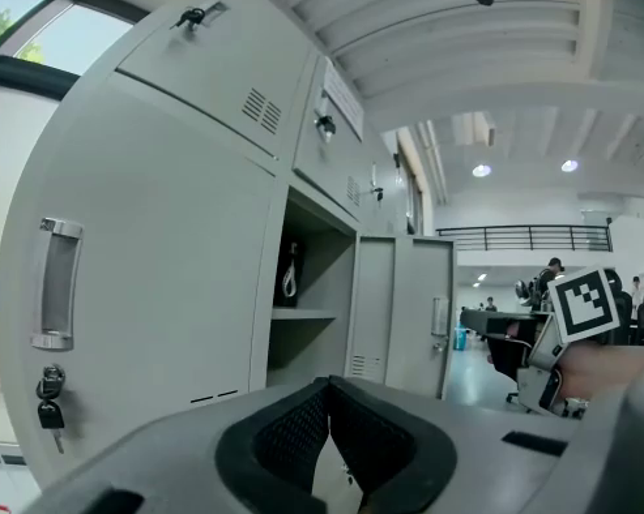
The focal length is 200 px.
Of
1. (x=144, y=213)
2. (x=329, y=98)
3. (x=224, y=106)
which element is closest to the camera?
(x=144, y=213)

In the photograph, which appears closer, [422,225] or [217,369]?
[217,369]

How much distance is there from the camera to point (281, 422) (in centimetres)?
6.0

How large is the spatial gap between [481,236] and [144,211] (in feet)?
22.995

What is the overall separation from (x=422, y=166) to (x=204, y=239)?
564.8cm

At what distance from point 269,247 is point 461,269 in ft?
21.089

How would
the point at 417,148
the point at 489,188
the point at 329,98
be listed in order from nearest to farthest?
the point at 329,98, the point at 417,148, the point at 489,188

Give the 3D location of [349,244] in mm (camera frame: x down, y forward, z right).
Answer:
(-35, 539, 75)

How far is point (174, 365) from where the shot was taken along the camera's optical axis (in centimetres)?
15.9

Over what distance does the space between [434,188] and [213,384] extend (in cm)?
684.4

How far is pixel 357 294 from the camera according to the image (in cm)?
48.7

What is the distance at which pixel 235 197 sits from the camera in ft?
0.796

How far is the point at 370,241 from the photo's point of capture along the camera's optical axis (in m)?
0.508

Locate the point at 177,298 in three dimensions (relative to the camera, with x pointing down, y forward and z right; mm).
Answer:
(40, 175, -152)

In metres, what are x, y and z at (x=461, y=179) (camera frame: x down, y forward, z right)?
(-2.429, 5.130, 4.165)

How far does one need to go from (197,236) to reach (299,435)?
0.699 feet

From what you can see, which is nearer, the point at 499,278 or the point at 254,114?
the point at 254,114

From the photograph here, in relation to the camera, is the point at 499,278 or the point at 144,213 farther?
the point at 499,278

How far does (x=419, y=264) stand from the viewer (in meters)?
0.458

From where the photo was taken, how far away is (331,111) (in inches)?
17.17

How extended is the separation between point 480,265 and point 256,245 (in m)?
6.541

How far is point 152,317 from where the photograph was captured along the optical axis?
152 millimetres

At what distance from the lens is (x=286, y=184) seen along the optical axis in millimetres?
318
